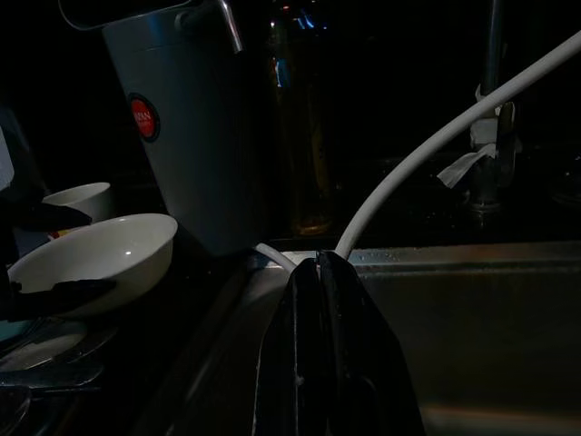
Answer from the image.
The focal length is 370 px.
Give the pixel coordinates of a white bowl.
x=95, y=258
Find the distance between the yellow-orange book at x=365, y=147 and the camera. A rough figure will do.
I don't see any yellow-orange book in this image.
